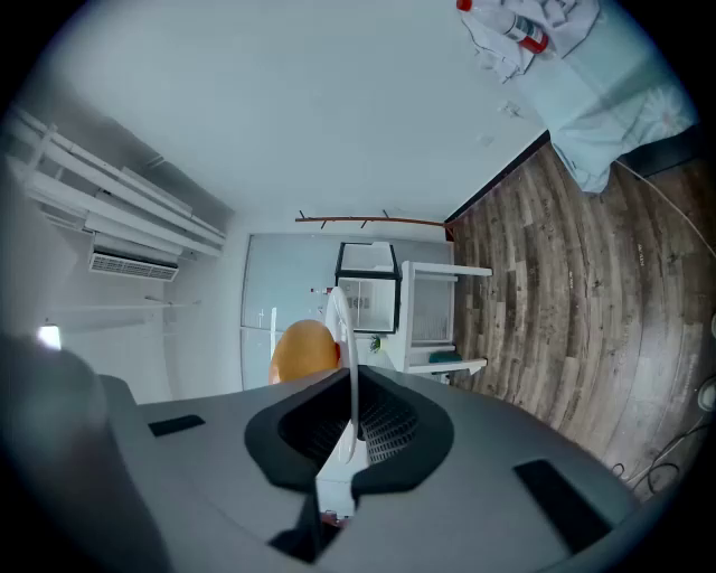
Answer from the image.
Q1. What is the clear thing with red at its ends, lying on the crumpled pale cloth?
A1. A plastic bottle

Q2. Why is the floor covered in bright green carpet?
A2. It isn't; it's brown wood-look planks.

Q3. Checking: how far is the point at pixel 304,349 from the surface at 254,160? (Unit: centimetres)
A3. 142

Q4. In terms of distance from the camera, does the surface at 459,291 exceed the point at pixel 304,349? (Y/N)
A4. Y

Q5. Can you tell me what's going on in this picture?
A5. A sideways fisheye view shows a pale-walled room with a wood-look floor, white furniture and a rounded orange object, with a grey and black device in the foreground.

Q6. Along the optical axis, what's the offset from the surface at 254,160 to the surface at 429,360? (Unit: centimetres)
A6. 64

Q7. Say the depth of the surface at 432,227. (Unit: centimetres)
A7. 176

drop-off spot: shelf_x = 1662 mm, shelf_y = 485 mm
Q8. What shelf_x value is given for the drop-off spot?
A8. 1662 mm

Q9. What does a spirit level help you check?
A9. It shows whether a surface is perfectly horizontal or vertical.

